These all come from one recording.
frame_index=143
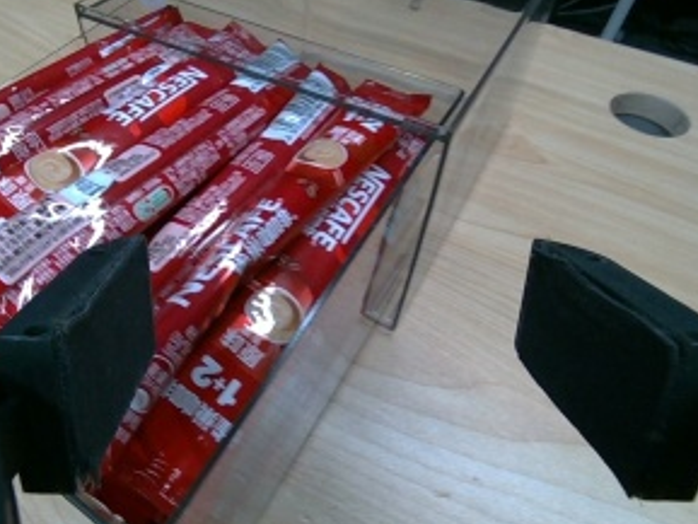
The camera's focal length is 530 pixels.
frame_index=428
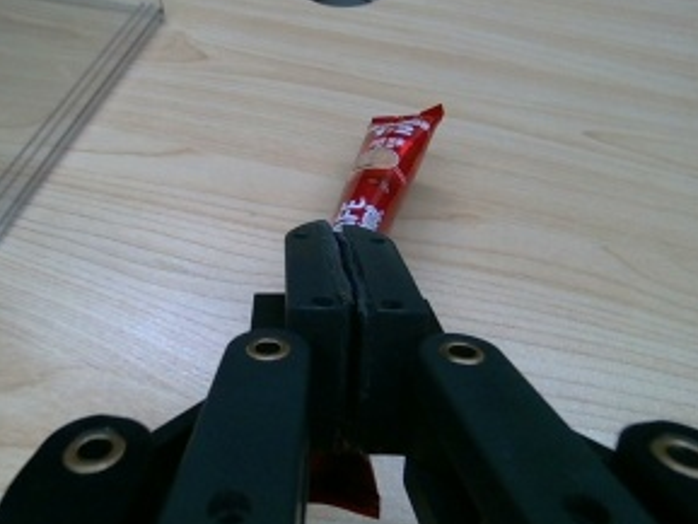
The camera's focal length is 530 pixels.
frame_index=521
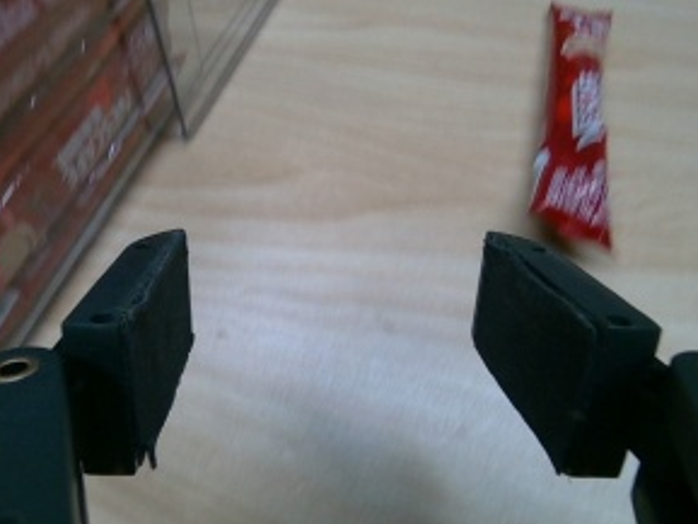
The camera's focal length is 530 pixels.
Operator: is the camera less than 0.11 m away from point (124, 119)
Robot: no
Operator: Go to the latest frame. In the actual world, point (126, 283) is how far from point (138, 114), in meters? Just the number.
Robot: 0.114
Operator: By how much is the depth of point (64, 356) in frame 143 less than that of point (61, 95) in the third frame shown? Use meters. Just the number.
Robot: 0.073
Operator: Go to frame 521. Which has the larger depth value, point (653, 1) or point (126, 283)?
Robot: point (653, 1)
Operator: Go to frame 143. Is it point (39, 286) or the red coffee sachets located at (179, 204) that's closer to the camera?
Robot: point (39, 286)
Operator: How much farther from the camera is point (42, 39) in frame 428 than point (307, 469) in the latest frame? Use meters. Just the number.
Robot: 0.106
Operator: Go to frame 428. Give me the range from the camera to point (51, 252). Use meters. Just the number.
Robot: 0.171
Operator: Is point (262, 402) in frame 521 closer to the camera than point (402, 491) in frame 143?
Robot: yes
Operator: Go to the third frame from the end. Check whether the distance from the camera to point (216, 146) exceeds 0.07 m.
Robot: yes
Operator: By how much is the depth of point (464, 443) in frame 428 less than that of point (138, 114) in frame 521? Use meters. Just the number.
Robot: 0.109
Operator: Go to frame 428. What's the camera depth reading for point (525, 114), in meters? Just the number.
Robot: 0.238
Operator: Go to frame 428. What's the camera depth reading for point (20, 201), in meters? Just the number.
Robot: 0.180
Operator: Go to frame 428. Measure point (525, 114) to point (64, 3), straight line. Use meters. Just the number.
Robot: 0.237
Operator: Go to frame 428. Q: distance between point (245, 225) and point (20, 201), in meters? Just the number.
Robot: 0.084
